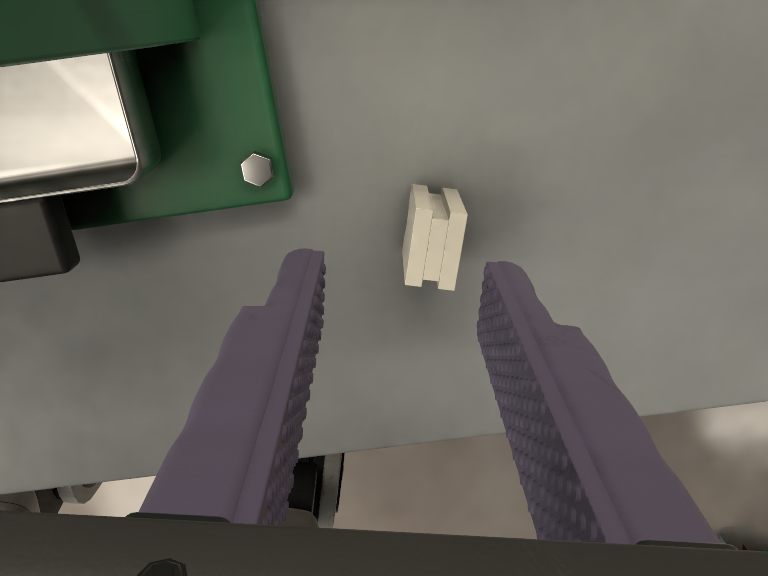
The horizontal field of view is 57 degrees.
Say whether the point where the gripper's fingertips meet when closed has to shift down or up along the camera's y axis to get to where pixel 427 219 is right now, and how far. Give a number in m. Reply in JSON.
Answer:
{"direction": "up", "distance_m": 0.027}

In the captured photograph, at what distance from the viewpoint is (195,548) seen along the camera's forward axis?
0.239ft

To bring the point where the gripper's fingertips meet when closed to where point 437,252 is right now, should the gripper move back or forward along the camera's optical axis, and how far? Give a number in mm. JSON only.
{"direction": "forward", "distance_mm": 51}

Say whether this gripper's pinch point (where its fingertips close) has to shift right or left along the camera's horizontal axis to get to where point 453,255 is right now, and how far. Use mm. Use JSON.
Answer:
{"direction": "right", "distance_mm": 20}

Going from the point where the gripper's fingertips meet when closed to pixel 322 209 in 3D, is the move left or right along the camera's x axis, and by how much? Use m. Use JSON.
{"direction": "left", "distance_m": 0.031}

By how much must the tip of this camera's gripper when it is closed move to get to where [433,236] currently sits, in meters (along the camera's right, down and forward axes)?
(0.013, -0.021, 0.049)

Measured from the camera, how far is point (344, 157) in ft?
0.943

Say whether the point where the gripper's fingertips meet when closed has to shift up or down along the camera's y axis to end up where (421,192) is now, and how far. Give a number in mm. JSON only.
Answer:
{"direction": "up", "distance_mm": 39}

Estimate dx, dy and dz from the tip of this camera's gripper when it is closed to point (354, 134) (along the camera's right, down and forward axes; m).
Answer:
(-0.017, -0.064, 0.076)

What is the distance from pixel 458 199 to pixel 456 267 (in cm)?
3.0

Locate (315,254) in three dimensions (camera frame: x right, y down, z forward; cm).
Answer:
(-1.9, -0.9, 19.9)

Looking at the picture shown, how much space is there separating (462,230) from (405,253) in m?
0.032

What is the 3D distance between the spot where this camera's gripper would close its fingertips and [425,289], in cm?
10.1

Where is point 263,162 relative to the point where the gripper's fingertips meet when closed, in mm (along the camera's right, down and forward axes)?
(-52, -50, 64)

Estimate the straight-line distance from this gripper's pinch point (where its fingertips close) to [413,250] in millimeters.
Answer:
54

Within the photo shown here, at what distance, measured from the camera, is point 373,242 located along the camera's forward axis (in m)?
0.301

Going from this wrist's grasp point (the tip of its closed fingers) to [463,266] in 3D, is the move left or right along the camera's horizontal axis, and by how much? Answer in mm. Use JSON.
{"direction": "right", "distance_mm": 29}

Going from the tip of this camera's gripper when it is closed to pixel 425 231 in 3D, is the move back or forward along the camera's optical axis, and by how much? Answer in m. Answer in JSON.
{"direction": "forward", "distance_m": 0.048}

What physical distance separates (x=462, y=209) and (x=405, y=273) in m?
0.032

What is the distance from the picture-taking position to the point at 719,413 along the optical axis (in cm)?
123.0
